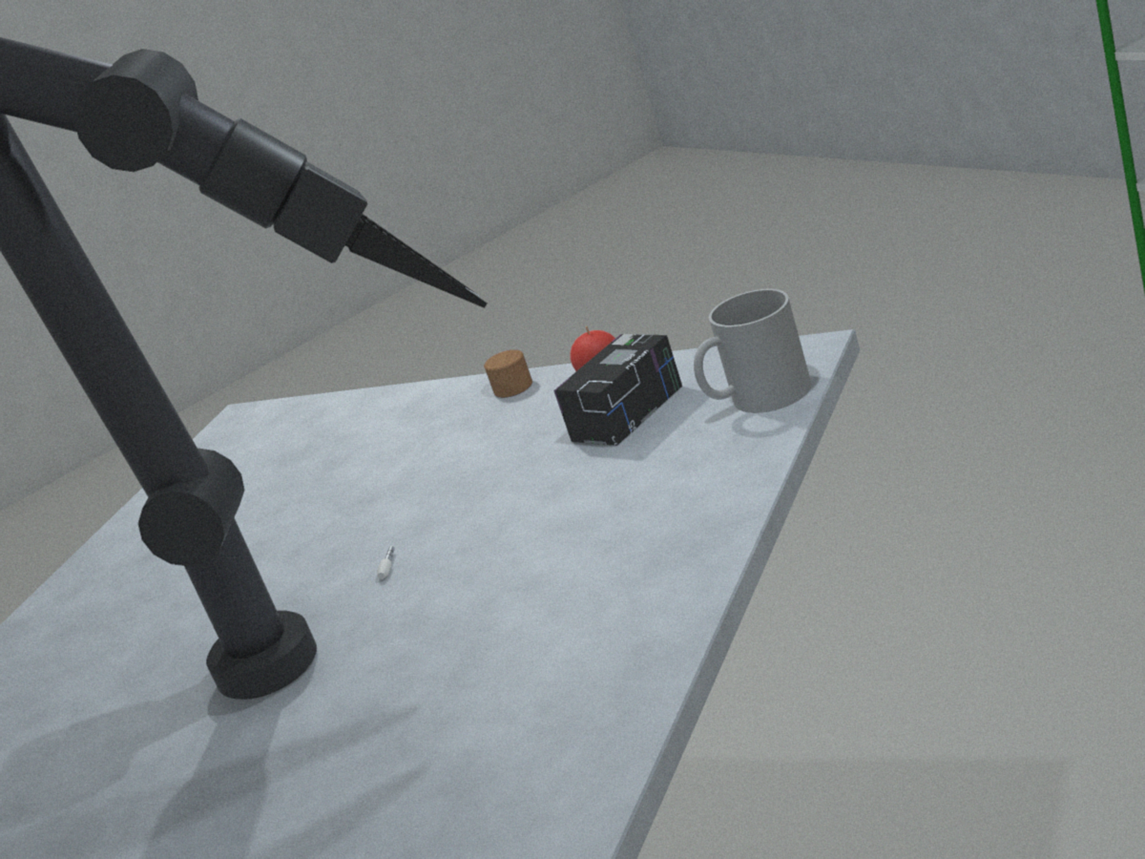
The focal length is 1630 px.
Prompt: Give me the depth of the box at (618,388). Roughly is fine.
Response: Around 6 feet

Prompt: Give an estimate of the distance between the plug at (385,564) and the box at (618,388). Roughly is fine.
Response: Around 1 foot

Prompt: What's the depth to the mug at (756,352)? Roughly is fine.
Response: Around 6 feet

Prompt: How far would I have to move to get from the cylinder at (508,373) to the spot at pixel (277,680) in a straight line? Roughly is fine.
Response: Around 2 feet

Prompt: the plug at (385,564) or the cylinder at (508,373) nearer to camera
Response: The plug

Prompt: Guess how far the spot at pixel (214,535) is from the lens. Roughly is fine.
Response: Around 5 feet

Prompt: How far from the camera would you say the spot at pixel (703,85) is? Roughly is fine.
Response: Around 18 feet

